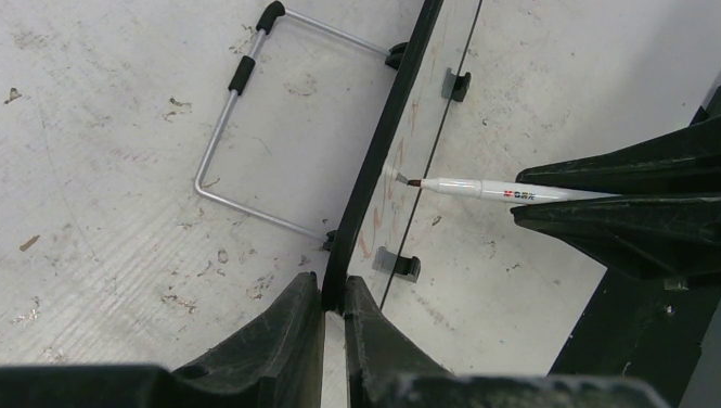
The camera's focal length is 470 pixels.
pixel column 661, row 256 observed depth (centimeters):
22.4
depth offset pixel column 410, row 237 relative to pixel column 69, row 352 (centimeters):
9.7
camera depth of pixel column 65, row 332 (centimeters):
26.6
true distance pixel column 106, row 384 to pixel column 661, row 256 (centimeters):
25.0
